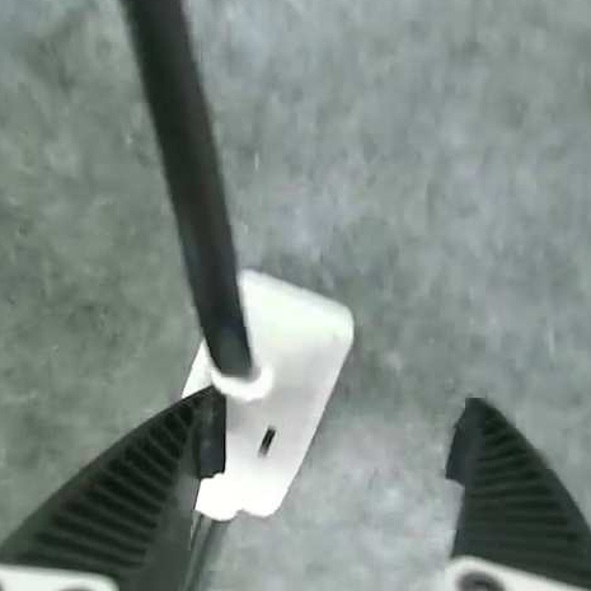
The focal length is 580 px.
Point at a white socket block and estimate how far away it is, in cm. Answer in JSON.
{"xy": [272, 400], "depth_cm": 14.4}
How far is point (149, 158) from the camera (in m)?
0.13
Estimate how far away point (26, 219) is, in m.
0.14
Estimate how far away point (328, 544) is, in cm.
16.1
